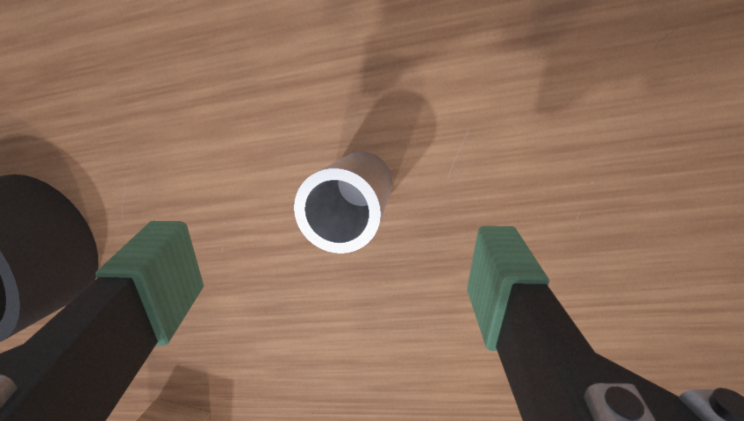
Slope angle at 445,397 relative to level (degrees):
0
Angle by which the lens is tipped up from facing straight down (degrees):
19
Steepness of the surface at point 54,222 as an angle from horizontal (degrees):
90
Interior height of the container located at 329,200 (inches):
2.0
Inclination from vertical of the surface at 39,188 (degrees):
0
